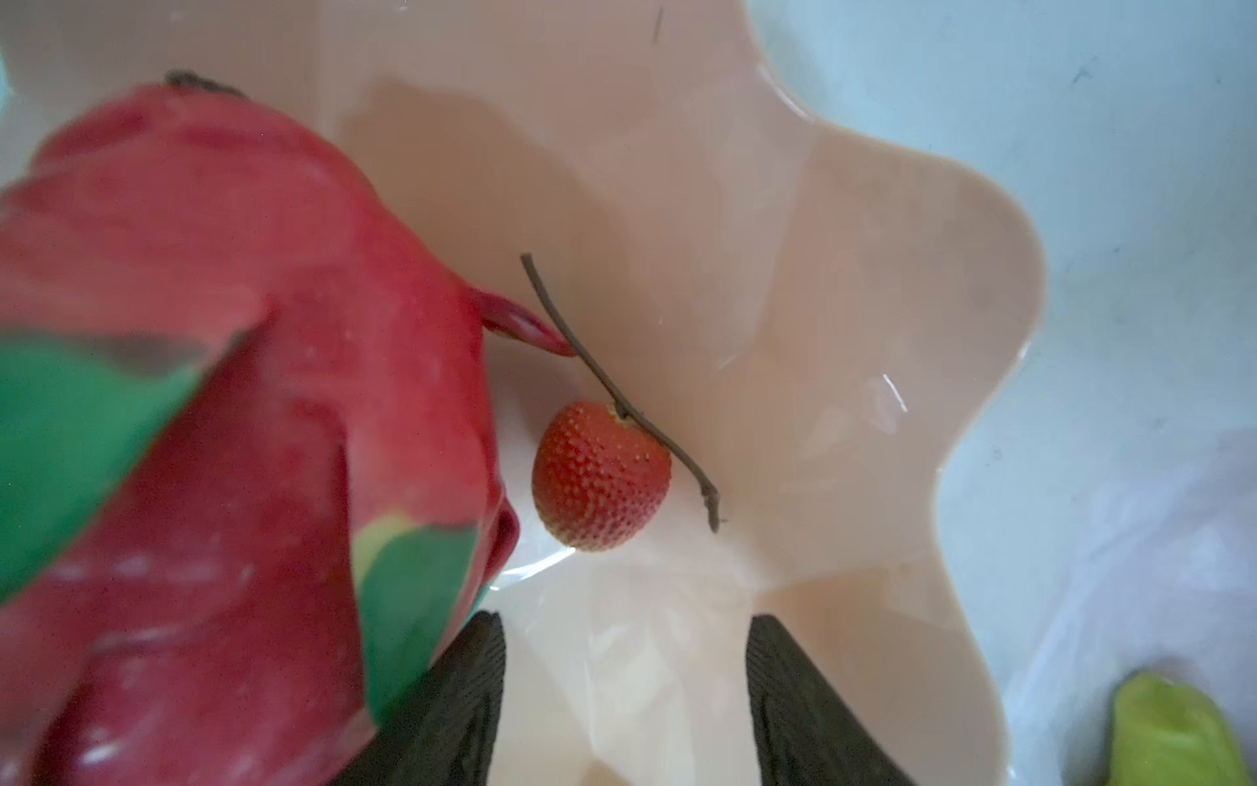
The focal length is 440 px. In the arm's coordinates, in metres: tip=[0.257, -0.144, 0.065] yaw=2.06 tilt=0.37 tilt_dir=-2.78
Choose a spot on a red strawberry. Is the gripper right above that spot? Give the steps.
Red strawberry: at (600, 467)
Going straight down, the gripper lands at: (619, 539)
Offset right in the image: about -0.005 m
Offset up in the image: about 0.030 m
Image right, in the arm's axes = (cos(yaw), sin(yaw)) = (cos(2.06), sin(2.06)) = (-0.470, 0.883)
Image up, in the arm's axes = (-sin(yaw), cos(yaw)) = (-0.883, -0.470)
Move = offset right * image right + offset up * image up = -0.005 * (-0.470, 0.883) + 0.030 * (-0.883, -0.470) = (-0.024, -0.019) m
New position = tip + move = (0.257, -0.144) + (-0.024, -0.019) = (0.233, -0.163) m
Length of the move = sqrt((-0.024)^2 + (-0.019)^2) = 0.031 m
Lined up (within 0.02 m)? 0.031 >= 0.02, so no
